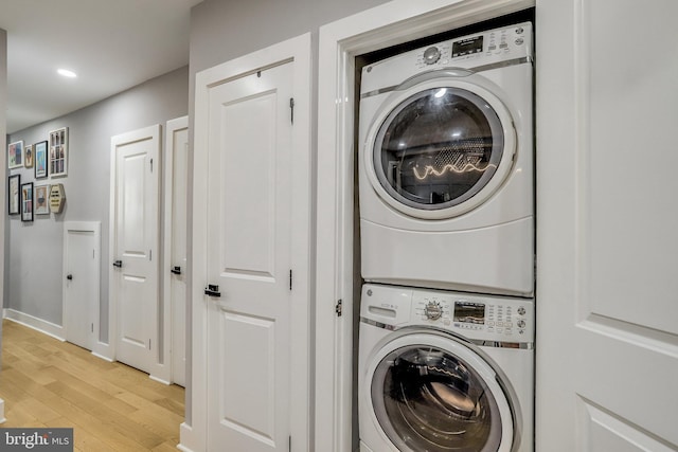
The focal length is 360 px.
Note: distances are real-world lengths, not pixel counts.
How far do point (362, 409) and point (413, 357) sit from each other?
0.33 meters

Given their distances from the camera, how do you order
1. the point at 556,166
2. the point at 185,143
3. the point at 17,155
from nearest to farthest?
the point at 556,166 < the point at 185,143 < the point at 17,155

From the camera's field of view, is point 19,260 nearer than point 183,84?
No

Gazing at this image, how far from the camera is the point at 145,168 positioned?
3232 mm

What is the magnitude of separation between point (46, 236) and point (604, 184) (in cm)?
561

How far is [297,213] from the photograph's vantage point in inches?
63.7

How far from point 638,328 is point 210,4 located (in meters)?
2.36

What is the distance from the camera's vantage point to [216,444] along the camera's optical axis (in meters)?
1.93

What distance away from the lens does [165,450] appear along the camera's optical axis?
6.80 feet

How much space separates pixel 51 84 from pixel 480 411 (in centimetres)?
420

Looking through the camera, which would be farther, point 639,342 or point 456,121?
point 456,121

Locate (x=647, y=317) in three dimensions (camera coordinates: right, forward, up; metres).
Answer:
(0.66, 0.76, -0.19)

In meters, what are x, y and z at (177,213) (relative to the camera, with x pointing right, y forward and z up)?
(-1.34, 2.98, 0.11)

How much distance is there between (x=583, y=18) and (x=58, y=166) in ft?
16.9

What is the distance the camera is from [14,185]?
498 cm

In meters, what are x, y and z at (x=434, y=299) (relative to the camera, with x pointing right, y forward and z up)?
(0.35, 1.32, -0.27)

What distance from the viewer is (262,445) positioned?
1.75m

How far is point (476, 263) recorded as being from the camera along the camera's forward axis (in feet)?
4.00

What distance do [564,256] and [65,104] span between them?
4.74 metres

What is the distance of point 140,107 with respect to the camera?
330 centimetres

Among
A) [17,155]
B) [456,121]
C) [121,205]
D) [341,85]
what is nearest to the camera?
[456,121]

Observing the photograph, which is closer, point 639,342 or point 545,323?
point 639,342

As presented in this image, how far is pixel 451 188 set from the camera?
1288 mm
